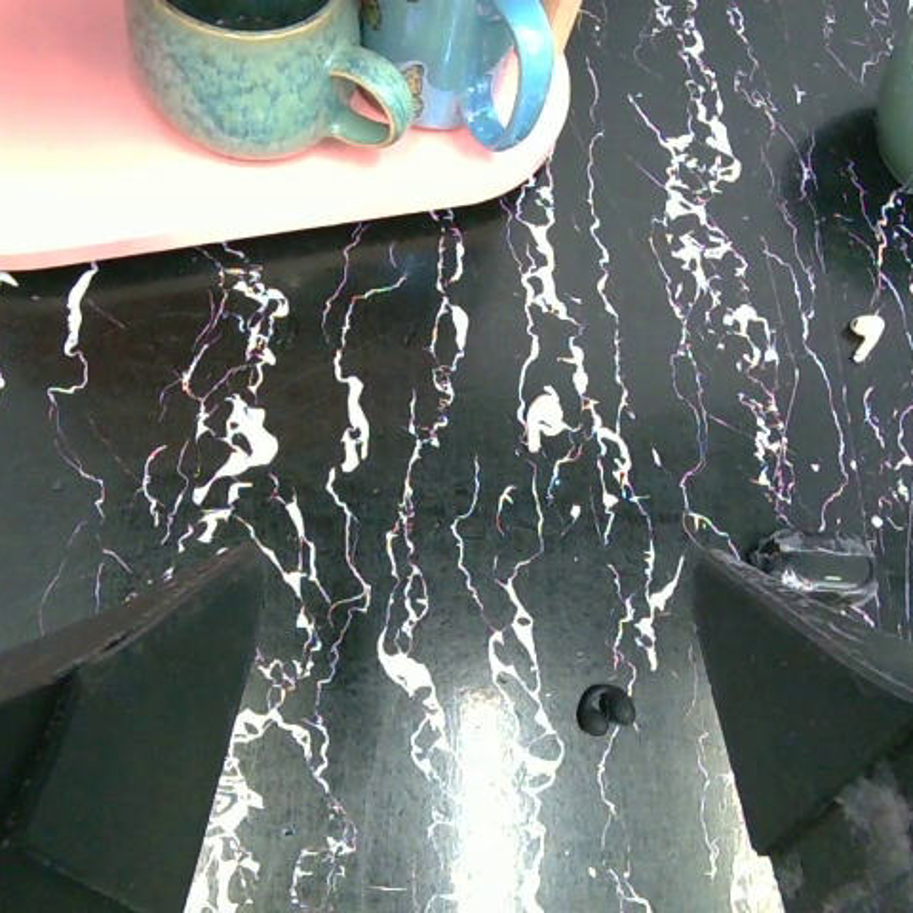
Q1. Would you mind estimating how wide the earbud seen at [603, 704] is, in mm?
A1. About 29 millimeters.

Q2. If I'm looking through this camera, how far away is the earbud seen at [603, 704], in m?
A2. About 0.373 meters.

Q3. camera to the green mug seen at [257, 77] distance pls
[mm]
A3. About 322 millimeters.

